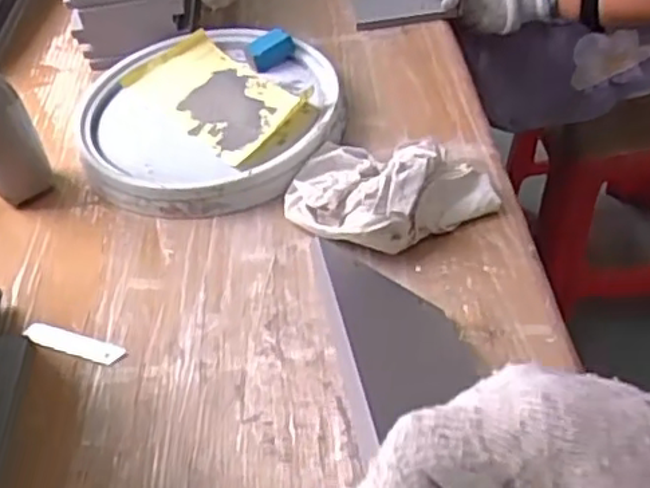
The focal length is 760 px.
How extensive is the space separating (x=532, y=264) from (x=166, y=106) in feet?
1.493

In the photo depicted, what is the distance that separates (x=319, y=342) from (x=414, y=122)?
1.094 feet

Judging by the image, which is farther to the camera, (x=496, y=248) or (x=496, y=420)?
(x=496, y=248)

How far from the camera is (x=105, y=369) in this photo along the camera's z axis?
64.4cm

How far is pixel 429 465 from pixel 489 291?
43.3 cm

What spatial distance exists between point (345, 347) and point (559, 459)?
0.795 ft

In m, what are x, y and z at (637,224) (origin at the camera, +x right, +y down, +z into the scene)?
(0.750, -0.049, 1.854)

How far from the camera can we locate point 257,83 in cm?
89.3

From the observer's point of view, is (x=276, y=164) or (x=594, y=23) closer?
(x=276, y=164)

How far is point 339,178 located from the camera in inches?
29.09

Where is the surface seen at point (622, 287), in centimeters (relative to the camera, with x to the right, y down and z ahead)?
(60.1, 8.7, 156.5)

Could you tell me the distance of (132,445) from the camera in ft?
1.945

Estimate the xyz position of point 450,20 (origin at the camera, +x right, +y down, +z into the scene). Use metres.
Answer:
(0.172, -0.306, 1.027)

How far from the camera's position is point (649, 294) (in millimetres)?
1584

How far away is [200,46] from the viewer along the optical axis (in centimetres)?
94.8

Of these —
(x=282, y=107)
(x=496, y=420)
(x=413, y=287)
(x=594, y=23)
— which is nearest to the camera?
(x=496, y=420)

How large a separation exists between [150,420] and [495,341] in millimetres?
285

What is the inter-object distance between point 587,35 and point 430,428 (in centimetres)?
95.1

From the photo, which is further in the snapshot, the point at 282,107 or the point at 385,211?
the point at 282,107

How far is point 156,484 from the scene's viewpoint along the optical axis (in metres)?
0.566

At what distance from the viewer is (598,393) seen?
0.264 metres

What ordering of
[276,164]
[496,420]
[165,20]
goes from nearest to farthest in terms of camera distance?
[496,420]
[276,164]
[165,20]

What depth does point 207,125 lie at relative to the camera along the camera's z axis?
2.763 feet
